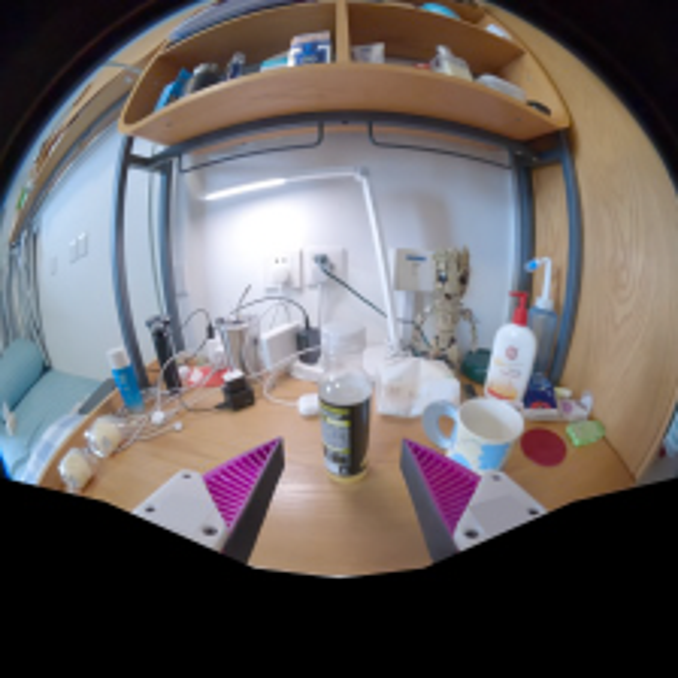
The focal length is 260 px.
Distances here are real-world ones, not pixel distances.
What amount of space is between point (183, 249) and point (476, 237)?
774 millimetres

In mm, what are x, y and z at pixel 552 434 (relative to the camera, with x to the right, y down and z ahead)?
(383, 175, 332)

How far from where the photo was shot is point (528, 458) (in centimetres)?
29.7

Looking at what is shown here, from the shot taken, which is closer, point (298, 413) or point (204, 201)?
point (298, 413)

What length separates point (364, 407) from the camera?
10.24 inches

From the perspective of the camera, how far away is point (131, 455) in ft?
0.98

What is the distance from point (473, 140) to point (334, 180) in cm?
33.5

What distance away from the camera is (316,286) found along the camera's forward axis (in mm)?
622

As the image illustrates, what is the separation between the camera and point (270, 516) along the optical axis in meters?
0.25

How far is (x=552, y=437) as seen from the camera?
0.32 m

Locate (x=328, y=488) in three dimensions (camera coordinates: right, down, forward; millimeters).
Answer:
(-15, 190, 294)

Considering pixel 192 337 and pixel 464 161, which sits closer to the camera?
pixel 464 161

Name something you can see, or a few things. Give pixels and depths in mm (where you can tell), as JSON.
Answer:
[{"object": "yellow-and-white label", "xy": [346, 425], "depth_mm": 260}, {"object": "red cap", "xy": [519, 310]}, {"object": "black gadget", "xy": [234, 388], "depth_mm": 474}, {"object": "white blue mug", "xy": [485, 431]}, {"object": "wooden table", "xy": [319, 522], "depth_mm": 244}]

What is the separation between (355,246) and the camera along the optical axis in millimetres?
590

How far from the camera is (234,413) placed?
0.44 m

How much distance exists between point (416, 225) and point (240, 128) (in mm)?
445

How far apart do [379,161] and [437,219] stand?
0.20 metres

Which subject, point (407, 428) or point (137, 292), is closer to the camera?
point (407, 428)
